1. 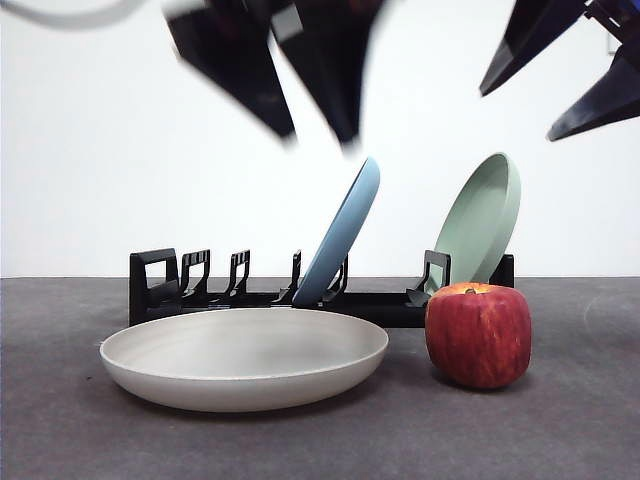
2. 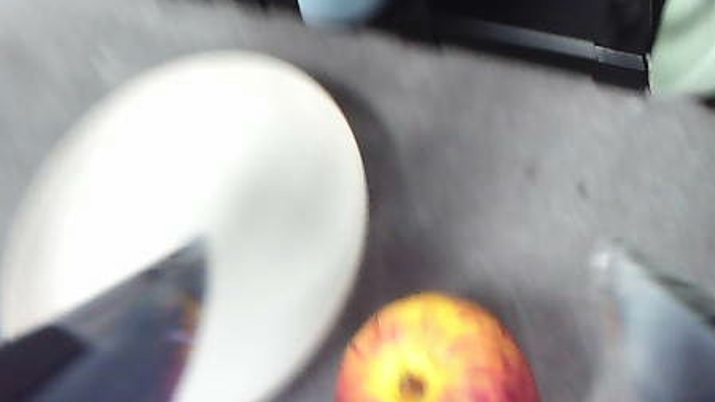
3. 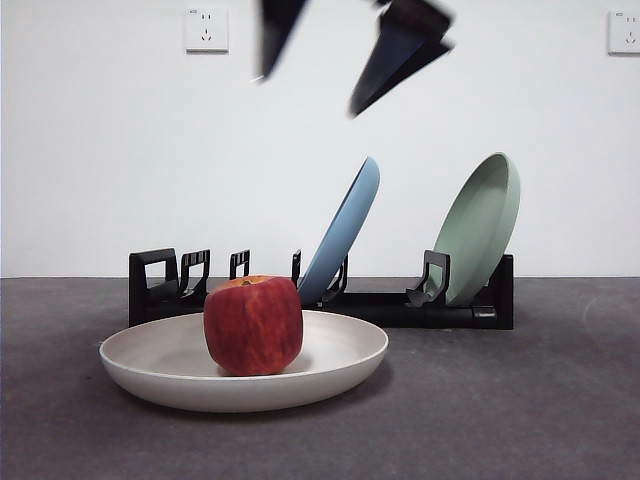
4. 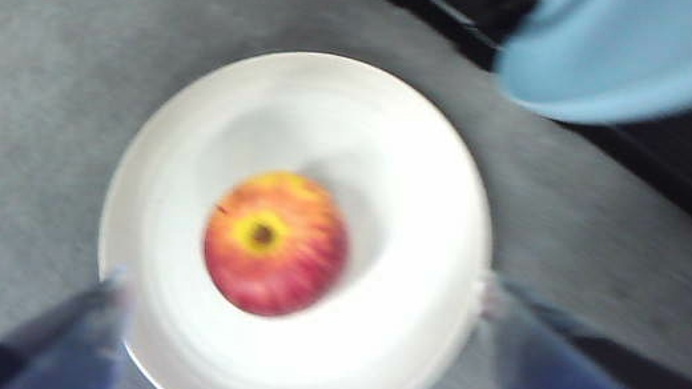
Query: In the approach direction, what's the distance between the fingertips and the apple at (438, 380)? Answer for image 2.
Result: 0.079 meters.
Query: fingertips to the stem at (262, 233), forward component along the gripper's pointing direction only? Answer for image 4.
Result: 0.124 meters.
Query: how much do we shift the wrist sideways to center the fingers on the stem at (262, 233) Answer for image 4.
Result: 0.019 meters left.
